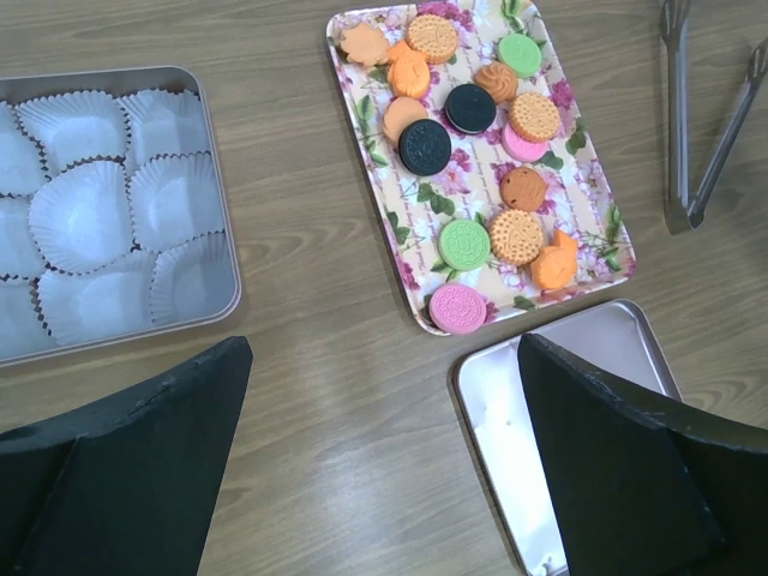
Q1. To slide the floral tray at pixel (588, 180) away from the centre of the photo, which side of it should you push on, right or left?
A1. Left.

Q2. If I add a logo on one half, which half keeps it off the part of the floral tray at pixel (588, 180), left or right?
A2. Left.

